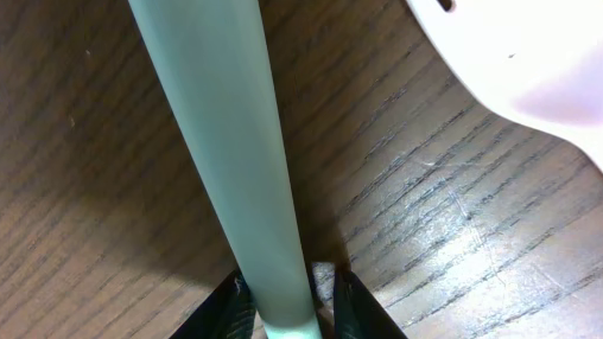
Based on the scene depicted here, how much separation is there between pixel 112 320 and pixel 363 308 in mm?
72

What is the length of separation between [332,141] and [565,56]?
0.147ft

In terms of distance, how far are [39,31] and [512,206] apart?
107 millimetres

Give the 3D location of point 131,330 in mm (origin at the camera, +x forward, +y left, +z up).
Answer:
(105, 47, -44)

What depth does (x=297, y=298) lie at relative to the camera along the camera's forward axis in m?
0.094

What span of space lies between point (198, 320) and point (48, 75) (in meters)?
0.059

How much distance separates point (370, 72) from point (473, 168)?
3.1cm

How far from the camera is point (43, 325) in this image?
10.5cm

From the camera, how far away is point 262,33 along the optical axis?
0.239 ft

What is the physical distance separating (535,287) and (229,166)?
0.080 meters

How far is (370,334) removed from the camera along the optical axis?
0.064 metres

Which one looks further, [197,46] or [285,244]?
[285,244]

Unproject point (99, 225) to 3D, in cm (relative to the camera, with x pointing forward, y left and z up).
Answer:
(9.2, 4.9, -1.4)

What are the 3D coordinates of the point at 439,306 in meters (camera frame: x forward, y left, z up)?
(0.099, -0.035, -0.035)

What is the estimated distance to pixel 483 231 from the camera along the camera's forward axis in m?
0.090

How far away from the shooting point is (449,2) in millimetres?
69

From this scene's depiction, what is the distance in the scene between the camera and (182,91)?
70 mm

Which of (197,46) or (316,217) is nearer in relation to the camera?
(197,46)

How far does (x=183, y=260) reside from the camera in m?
0.095

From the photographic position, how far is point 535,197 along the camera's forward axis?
0.284 ft
